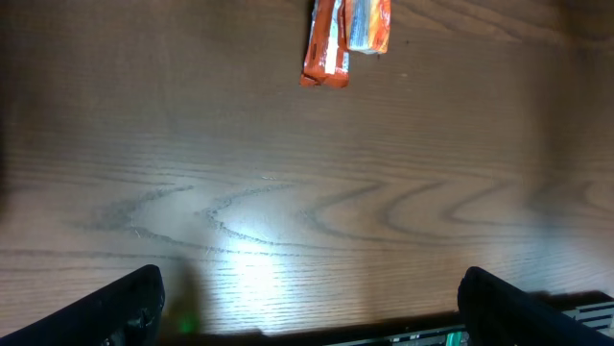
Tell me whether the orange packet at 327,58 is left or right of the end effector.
Right
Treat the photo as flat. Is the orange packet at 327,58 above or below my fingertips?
Above
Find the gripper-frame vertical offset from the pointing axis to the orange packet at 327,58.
Up by 1.6 inches
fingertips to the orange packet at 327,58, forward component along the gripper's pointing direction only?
About 10.0 inches
